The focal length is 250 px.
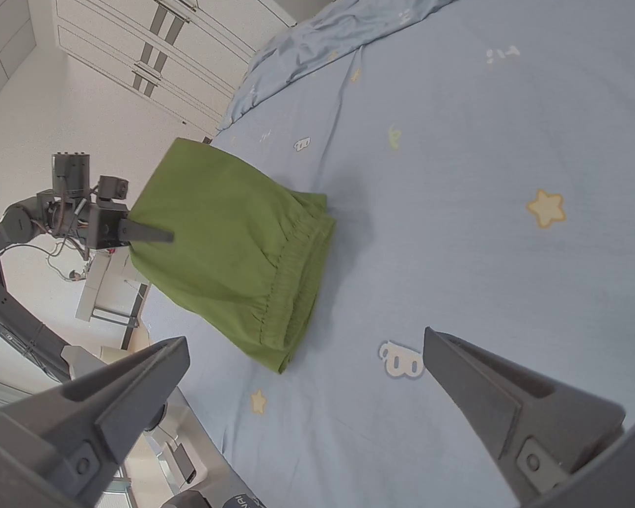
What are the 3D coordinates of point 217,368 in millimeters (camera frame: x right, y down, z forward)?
(-183, 220, 446)

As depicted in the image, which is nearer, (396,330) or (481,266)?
(481,266)

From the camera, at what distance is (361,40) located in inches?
18.68

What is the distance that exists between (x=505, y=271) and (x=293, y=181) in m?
0.383

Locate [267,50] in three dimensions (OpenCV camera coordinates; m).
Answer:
(-0.206, -0.856, 0.857)

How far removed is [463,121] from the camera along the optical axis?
26.7 centimetres

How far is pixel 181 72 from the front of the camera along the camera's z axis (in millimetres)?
1337

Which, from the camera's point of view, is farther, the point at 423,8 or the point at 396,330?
the point at 423,8

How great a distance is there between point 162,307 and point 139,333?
2661 millimetres

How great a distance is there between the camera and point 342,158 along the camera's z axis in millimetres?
405

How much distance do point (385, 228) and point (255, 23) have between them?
1325mm

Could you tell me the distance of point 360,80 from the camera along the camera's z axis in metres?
0.441

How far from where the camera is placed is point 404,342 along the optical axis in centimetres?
24.9

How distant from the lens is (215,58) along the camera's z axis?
3.905 ft

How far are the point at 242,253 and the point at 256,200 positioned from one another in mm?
68

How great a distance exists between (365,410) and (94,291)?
3.272 m

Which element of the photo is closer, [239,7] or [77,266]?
[239,7]

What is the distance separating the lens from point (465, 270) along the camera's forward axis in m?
0.229

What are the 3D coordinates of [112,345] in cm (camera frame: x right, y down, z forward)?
(-254.8, 125.8, 258.9)

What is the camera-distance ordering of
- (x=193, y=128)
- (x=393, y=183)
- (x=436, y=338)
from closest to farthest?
(x=436, y=338) < (x=393, y=183) < (x=193, y=128)

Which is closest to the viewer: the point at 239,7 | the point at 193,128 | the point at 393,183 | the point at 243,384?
the point at 393,183

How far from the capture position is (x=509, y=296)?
19.5 cm

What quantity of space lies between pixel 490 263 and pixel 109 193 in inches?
17.86
